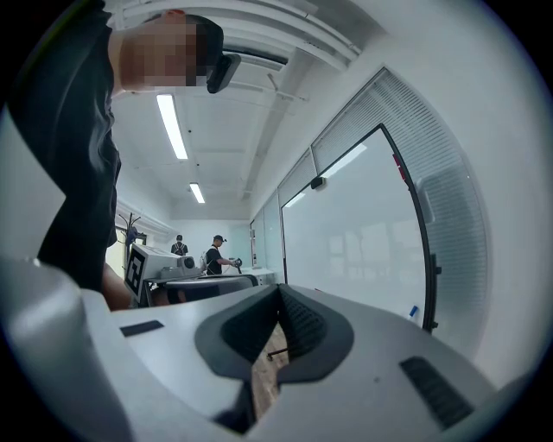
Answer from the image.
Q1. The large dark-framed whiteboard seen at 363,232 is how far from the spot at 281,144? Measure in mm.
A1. Around 2167 mm.

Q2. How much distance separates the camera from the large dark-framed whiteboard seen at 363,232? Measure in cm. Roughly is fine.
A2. 53 cm or so.

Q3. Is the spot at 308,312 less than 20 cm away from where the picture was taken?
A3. yep

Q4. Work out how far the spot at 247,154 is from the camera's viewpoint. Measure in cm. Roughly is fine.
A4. I'd estimate 286 cm.

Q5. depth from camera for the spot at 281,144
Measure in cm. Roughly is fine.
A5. 214 cm.

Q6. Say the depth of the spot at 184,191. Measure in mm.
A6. Its depth is about 4009 mm.

